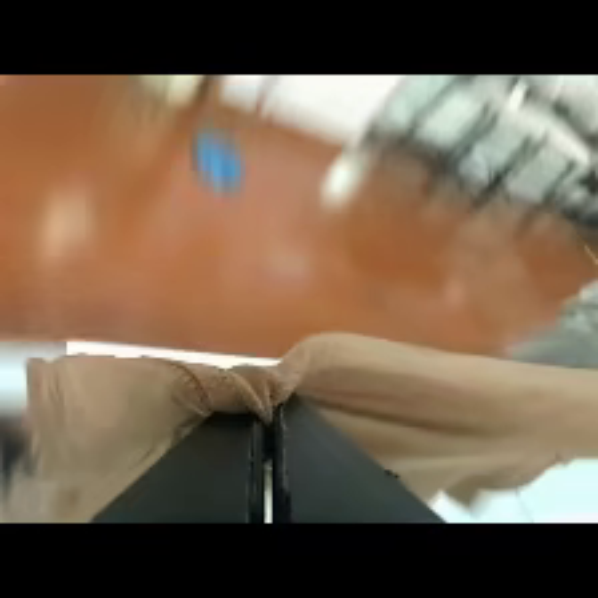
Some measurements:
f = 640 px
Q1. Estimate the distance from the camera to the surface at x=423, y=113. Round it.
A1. 13 ft

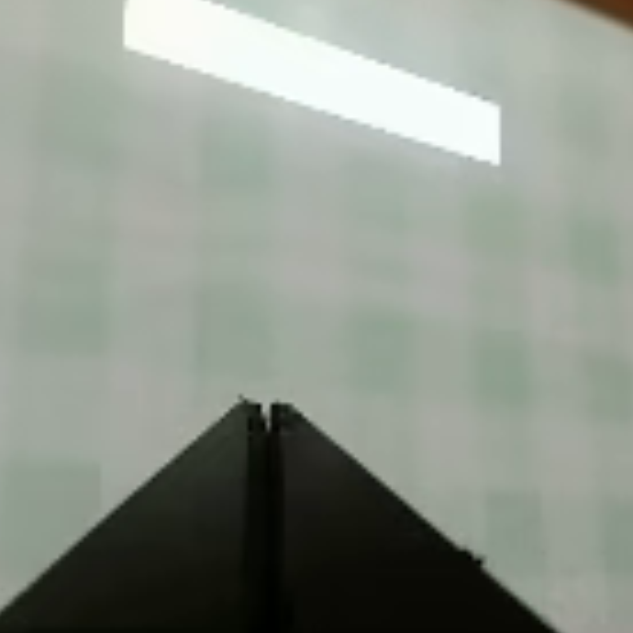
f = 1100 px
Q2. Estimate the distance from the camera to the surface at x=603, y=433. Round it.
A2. 2 ft

